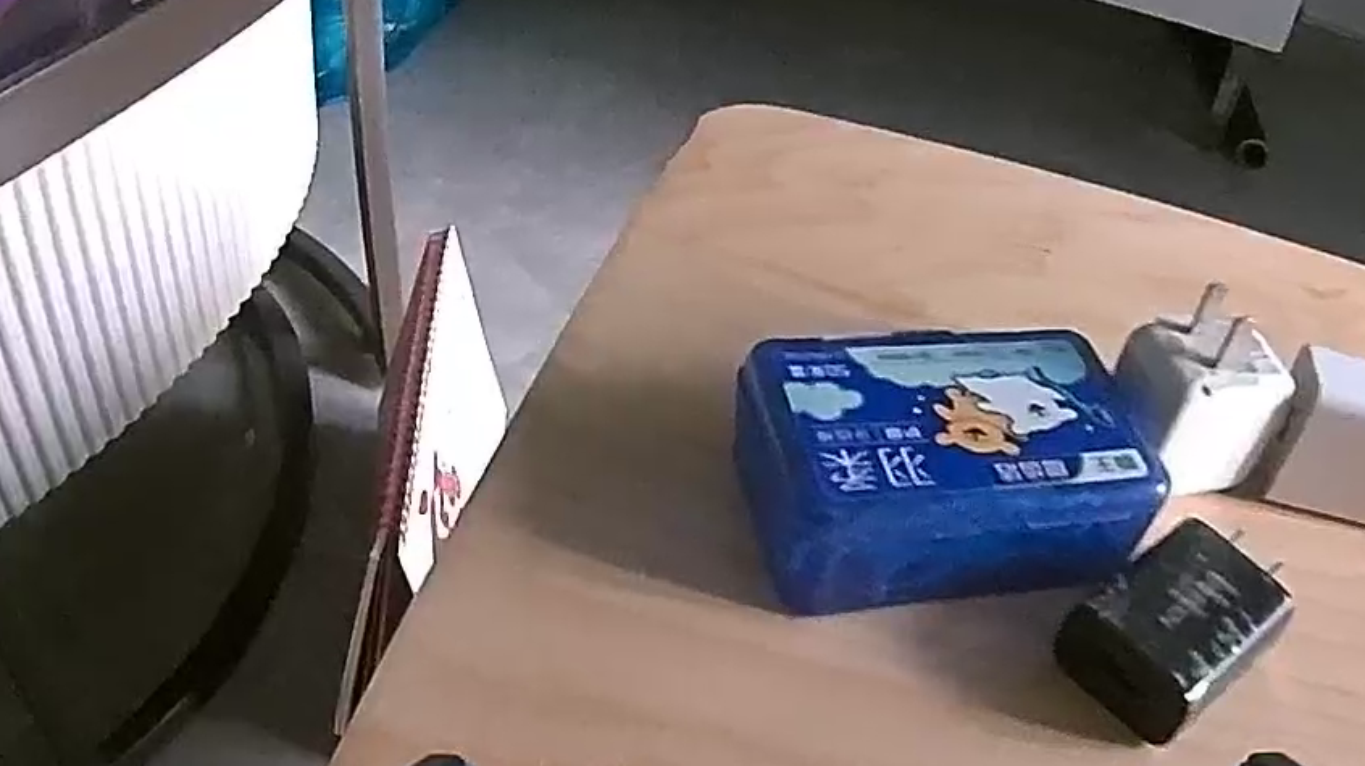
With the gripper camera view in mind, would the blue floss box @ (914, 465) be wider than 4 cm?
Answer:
yes
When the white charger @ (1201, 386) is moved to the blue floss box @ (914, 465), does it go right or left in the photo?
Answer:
left
